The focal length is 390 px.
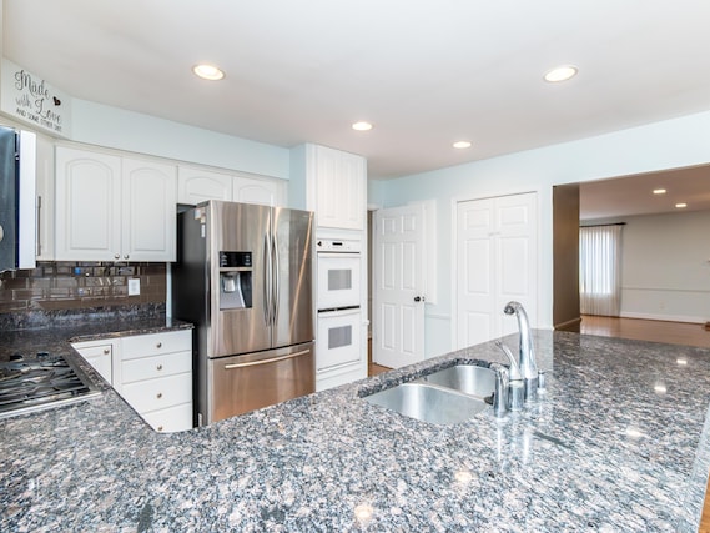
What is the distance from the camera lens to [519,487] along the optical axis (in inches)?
28.5

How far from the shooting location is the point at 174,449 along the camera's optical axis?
0.86m

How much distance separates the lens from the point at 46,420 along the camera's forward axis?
3.56ft

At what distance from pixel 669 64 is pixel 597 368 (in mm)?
1687

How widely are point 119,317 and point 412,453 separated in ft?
9.00

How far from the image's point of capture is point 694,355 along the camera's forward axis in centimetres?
178

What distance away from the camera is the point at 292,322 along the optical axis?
3.00 m

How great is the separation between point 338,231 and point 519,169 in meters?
1.81

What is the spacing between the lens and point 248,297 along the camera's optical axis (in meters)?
2.79

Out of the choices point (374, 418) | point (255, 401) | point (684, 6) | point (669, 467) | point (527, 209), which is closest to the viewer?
point (669, 467)

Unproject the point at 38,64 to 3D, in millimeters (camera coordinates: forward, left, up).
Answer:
(2101, 1678, 1071)

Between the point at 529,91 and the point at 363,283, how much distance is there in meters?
2.16

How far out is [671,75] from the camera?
2.17m

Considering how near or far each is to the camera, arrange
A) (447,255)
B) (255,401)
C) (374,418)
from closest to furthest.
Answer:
(374,418), (255,401), (447,255)

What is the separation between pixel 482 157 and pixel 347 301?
196 centimetres

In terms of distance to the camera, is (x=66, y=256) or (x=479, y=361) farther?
(x=66, y=256)

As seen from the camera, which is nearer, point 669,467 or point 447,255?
point 669,467

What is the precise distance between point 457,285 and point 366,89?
248cm

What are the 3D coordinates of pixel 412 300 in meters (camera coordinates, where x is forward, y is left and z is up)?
(4.56, -0.67, -0.39)

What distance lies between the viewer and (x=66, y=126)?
246 cm

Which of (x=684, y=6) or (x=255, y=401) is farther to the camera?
(x=255, y=401)

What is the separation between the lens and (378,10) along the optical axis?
1619mm

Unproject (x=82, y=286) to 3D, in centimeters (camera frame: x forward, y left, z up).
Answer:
(277, 190, -14)
